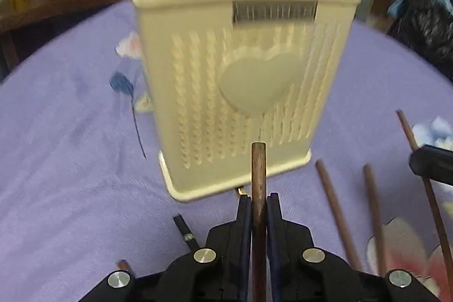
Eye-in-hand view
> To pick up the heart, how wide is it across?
About 4.8 centimetres, judging by the image.
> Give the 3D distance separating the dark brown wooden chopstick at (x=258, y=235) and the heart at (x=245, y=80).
Roughly 9.0 centimetres in a straight line.
